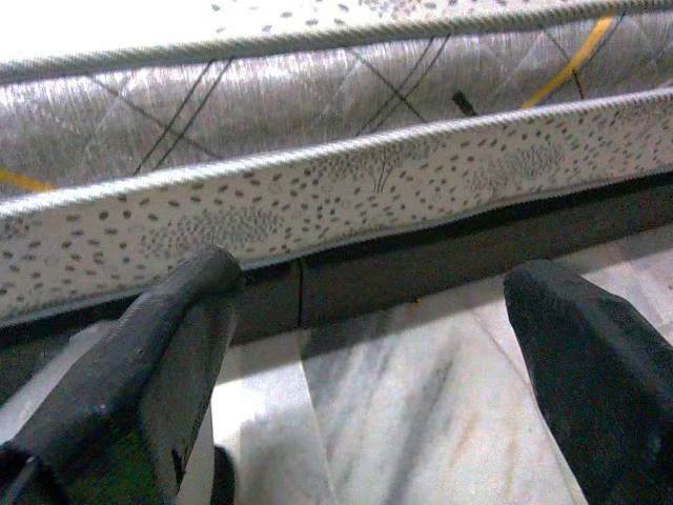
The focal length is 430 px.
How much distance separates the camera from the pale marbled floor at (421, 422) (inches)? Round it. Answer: Roughly 23 in.
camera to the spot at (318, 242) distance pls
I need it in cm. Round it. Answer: Roughly 41 cm.
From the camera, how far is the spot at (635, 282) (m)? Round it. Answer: Roughly 0.74 m.
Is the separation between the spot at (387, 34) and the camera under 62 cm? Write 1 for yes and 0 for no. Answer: 1
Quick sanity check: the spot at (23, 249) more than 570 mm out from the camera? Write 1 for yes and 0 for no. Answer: 0
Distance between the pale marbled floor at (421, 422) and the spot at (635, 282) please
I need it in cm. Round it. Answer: Roughly 46 cm.
